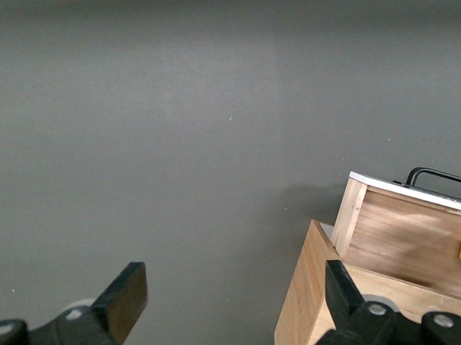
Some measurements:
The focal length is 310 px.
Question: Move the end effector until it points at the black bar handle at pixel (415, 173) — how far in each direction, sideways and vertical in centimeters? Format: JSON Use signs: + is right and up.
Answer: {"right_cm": 24.1, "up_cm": 2.6}

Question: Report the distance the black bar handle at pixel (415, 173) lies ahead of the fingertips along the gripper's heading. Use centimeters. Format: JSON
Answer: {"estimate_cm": 28.4}

